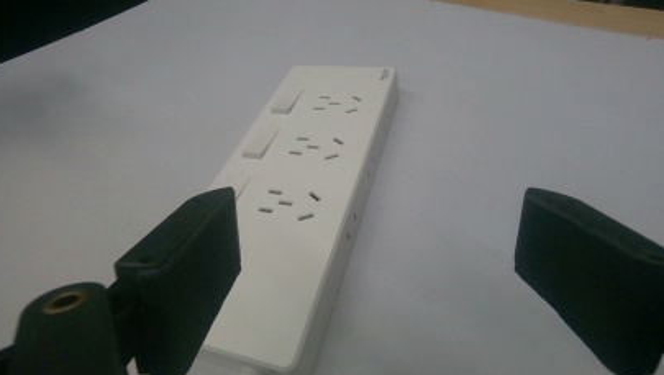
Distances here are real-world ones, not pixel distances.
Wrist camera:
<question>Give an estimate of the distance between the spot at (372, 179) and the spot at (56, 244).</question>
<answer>approximately 0.208 meters</answer>
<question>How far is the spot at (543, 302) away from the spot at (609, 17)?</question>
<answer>approximately 0.326 meters</answer>
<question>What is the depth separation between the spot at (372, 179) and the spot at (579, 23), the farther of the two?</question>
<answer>approximately 0.110 meters</answer>
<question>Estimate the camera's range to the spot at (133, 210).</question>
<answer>approximately 0.242 meters</answer>
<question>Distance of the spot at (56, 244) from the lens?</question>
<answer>approximately 0.231 meters</answer>
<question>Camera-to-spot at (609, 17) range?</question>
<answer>approximately 0.336 meters</answer>
